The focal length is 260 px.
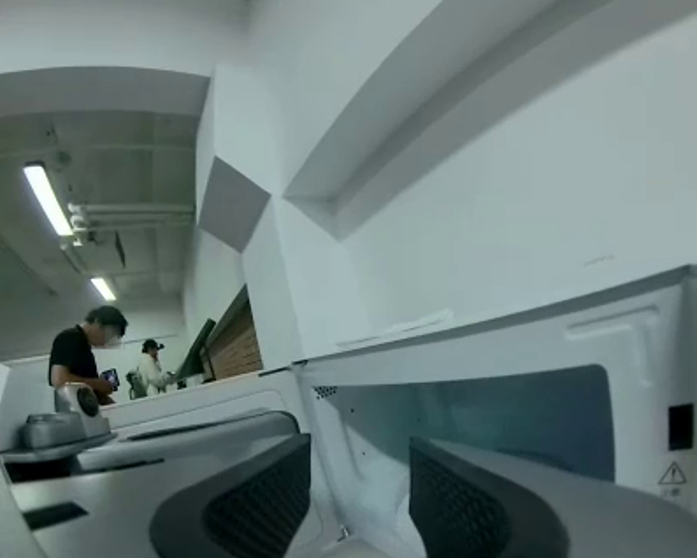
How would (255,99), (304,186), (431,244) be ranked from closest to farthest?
(431,244)
(304,186)
(255,99)

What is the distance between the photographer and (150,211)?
8.228 ft

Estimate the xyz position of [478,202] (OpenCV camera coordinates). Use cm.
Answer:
(24.0, -14.8, 46.2)

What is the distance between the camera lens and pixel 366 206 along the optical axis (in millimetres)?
714

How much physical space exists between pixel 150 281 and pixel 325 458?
5.583 meters

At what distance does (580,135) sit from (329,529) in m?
0.664

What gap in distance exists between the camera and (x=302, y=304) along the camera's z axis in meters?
0.673

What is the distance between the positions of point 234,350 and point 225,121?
1.874m

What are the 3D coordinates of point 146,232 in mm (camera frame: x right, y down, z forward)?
(-2728, -691, 3172)

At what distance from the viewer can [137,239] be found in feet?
10.596

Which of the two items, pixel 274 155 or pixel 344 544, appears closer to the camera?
pixel 344 544

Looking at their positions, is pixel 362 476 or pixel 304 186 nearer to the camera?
pixel 362 476

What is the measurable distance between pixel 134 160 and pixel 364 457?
316.0 centimetres

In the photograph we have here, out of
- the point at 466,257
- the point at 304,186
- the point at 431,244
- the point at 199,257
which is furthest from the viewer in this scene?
the point at 199,257

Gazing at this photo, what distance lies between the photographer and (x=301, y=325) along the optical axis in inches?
25.58

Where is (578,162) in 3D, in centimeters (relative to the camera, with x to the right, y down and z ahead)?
(34.7, -19.1, 31.6)

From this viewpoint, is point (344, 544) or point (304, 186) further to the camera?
point (304, 186)

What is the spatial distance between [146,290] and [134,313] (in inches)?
20.35

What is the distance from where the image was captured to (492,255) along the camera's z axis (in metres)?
0.446

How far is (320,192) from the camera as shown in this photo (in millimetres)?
793

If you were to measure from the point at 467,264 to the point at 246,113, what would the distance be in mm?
828

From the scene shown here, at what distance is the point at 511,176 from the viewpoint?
16.01 inches

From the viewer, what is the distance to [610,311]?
0.274 ft
